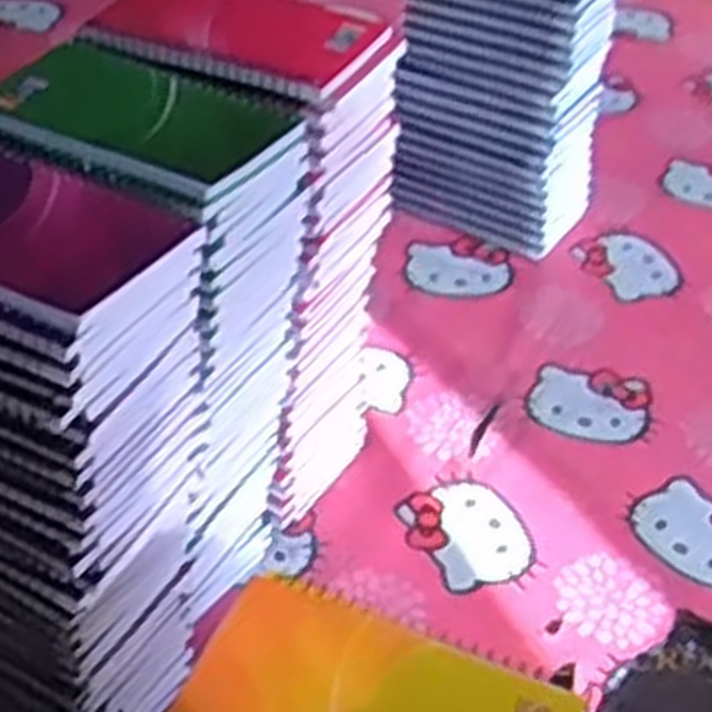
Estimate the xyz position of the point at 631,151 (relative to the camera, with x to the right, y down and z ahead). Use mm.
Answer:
(247, -184, 1225)

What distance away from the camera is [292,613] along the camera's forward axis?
0.50 meters

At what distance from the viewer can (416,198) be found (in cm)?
104.8

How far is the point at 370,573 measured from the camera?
78.3 cm

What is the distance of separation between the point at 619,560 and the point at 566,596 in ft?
0.14

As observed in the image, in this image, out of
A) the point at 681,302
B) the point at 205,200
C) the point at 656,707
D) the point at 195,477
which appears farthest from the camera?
the point at 681,302

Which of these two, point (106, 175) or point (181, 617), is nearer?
point (106, 175)

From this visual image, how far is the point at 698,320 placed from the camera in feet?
3.35

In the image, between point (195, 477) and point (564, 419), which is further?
point (564, 419)

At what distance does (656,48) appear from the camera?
1.35m

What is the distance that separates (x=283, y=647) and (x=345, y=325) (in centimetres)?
31.6

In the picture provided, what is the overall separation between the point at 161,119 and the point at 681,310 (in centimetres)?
54.9

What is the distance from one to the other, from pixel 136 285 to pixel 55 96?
132mm

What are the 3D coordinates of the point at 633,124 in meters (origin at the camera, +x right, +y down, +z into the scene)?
(0.259, -0.216, 1.273)

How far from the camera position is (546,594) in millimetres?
783

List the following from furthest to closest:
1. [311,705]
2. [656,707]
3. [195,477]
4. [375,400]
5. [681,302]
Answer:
[681,302], [375,400], [656,707], [195,477], [311,705]

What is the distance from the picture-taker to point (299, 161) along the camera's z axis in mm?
624

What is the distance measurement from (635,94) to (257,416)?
0.72 meters

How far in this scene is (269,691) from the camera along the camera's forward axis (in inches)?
18.55

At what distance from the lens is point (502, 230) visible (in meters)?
1.06

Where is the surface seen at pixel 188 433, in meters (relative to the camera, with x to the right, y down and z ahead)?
(-0.077, 0.035, 0.615)

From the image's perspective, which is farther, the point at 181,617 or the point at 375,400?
the point at 375,400

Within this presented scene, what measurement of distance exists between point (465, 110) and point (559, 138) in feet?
0.24
